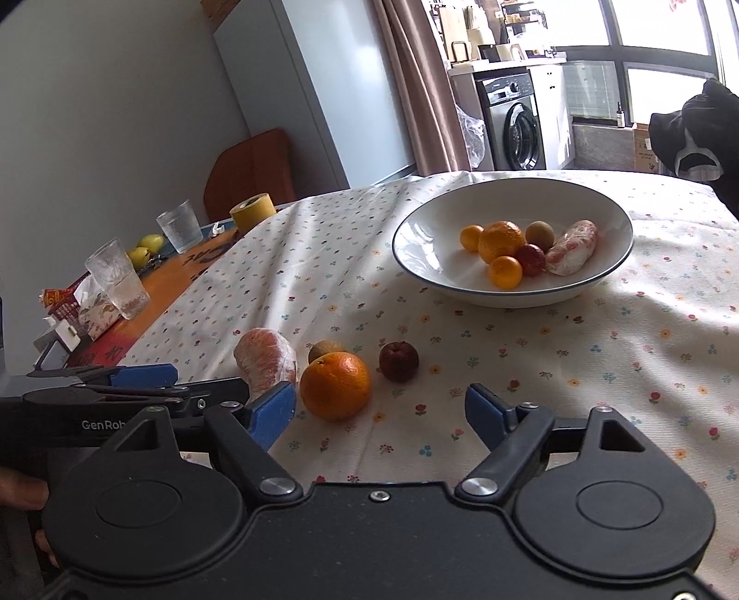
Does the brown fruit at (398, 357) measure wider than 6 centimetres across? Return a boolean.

False

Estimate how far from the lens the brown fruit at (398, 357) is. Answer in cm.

Around 21.2 centimetres

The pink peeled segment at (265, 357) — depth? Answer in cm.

Around 24.6 centimetres

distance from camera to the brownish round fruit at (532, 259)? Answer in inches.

Around 9.4 inches

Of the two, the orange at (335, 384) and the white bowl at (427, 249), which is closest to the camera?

The orange

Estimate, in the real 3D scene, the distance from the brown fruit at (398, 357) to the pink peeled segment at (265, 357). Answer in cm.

Around 10.3 centimetres

